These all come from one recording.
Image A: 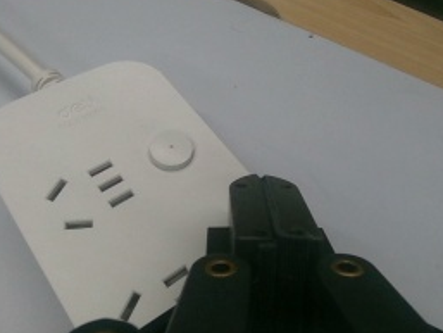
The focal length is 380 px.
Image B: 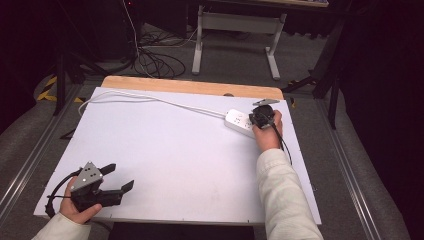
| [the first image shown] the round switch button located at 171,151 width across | 1.4 cm |
